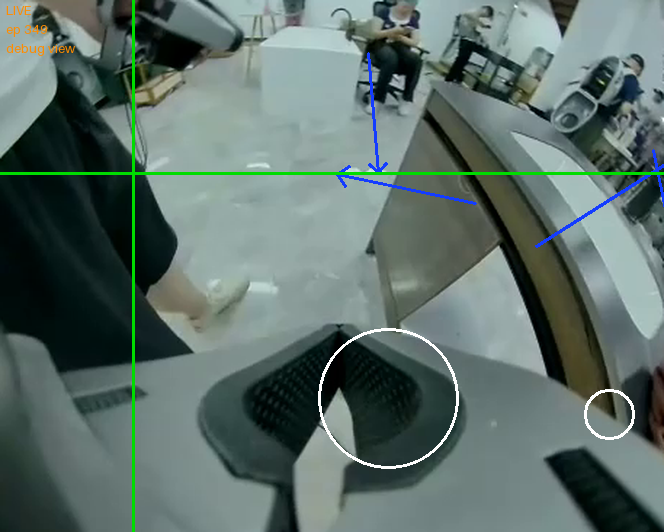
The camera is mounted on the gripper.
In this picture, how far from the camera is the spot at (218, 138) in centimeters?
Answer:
132.7
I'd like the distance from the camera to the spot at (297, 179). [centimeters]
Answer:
122.1
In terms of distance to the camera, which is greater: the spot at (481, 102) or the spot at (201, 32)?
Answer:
spot at (481, 102)
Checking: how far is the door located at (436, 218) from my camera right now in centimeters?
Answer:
44.4
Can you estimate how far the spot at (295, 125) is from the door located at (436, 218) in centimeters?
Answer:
154.3
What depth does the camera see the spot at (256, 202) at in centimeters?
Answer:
110.8
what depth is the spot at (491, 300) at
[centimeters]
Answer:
97.5
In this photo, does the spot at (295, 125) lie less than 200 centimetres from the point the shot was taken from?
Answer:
yes
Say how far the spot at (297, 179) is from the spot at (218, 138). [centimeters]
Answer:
74.3
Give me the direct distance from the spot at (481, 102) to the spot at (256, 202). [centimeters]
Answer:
106.8
